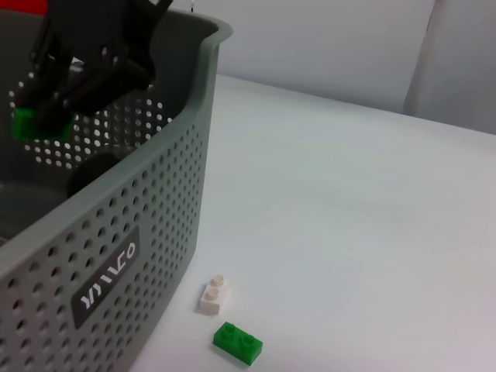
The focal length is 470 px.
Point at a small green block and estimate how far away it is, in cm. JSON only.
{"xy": [235, 341], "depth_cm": 32.5}
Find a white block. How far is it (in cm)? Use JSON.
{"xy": [215, 294], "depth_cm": 36.2}
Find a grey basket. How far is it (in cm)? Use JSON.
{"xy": [94, 263], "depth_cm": 21.4}
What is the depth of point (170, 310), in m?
0.355
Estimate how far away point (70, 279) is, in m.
0.200
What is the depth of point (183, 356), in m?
0.320
